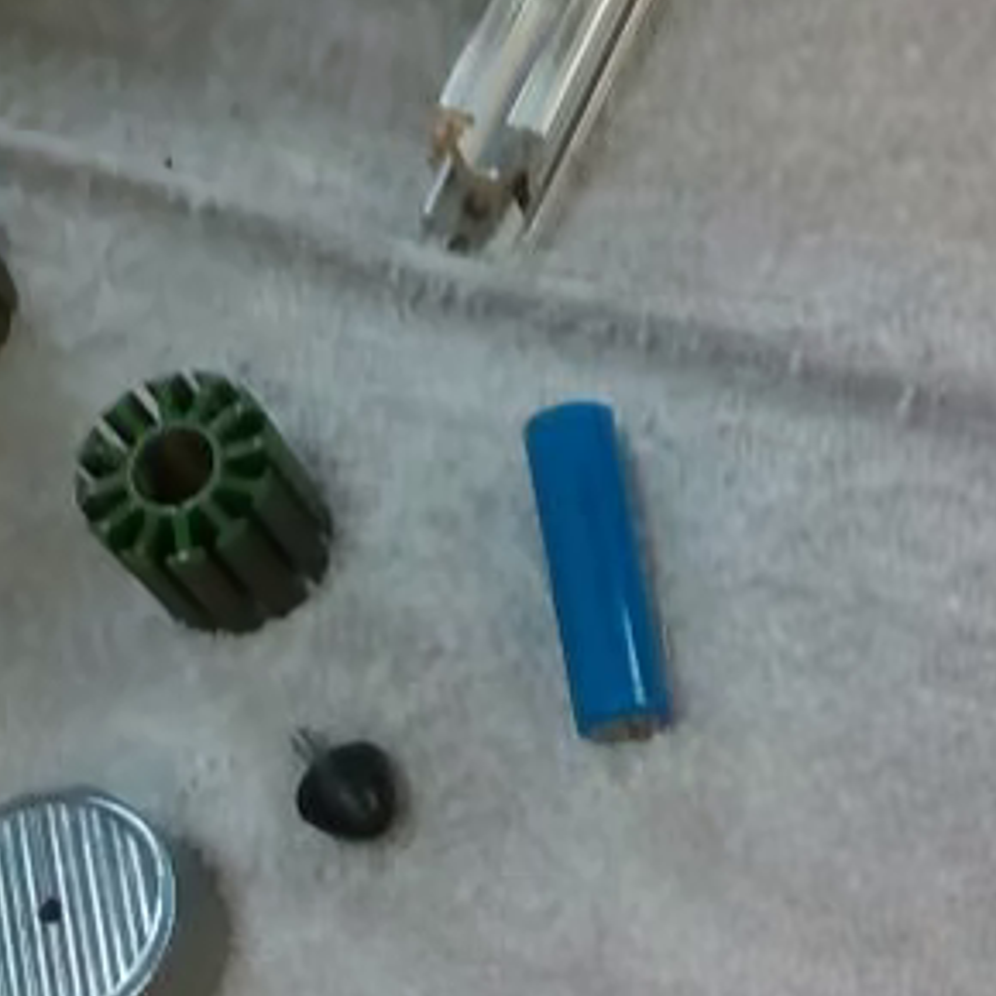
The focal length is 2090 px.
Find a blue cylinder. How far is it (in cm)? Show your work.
Location: (582, 492)
Edge pixels: (568, 407), (629, 735)
Size in pixels = sqrt((629 - 568)^2 + (735 - 407)^2) = 334 px
Physical size ≈ 6.6 cm
Distance from the camera = focal length * physical size / size in pixels = 2090 * 6.6 / 334 = 41.3 cm
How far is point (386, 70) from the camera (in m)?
0.459
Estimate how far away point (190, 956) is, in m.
0.386
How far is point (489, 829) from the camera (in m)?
0.396
